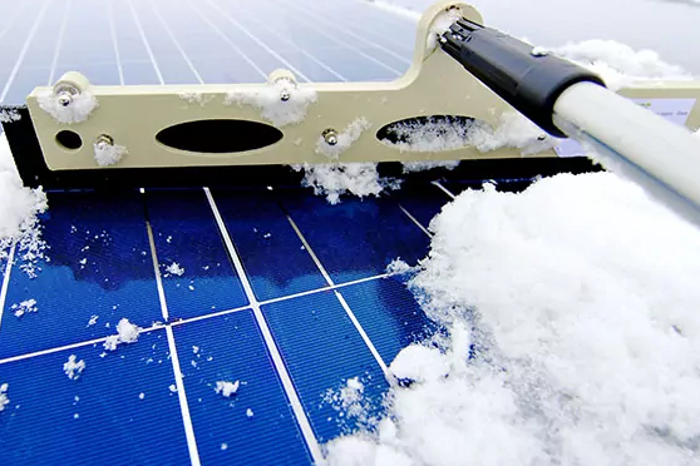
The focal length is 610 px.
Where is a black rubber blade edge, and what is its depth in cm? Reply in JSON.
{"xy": [237, 176], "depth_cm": 33.6}
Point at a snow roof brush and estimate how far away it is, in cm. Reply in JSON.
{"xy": [325, 120], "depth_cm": 32.1}
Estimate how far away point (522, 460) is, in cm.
20.2
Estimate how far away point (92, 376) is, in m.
0.233
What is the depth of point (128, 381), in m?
0.232
